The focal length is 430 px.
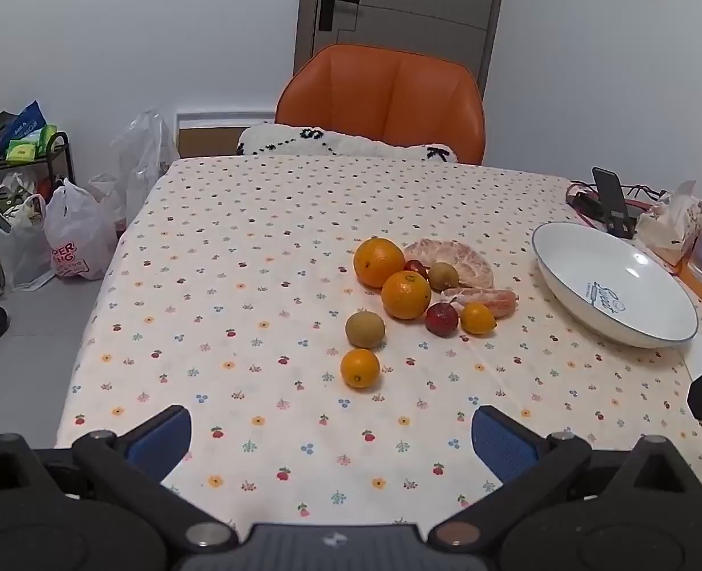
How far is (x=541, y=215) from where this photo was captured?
56.4 centimetres

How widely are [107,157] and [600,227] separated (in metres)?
1.871

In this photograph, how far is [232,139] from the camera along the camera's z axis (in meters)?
1.655

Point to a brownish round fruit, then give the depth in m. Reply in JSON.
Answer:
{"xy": [365, 329], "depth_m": 0.294}

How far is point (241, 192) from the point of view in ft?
1.615

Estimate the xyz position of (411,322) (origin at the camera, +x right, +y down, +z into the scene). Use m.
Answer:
(0.048, 0.029, 0.333)

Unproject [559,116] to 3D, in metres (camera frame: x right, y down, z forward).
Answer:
(0.775, -0.634, 1.357)

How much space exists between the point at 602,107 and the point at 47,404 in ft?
6.499

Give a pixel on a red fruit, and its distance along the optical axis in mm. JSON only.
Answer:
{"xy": [441, 319], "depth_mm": 318}

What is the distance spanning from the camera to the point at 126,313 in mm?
297

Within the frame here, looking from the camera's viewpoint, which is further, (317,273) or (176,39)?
(176,39)

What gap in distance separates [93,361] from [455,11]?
195.1 centimetres

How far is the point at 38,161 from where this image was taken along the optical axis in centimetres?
133.7

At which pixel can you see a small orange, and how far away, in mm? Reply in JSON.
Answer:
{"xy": [359, 368], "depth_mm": 263}

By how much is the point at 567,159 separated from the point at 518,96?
41.7 centimetres

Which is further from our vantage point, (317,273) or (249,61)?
(249,61)

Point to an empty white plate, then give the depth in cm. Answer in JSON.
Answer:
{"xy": [567, 246], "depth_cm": 44.7}

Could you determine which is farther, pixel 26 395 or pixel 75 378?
pixel 26 395

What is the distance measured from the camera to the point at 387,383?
0.278m

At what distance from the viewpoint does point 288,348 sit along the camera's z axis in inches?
11.55

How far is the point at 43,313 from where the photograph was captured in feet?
4.195

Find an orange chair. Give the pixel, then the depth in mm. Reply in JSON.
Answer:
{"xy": [381, 100], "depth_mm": 944}
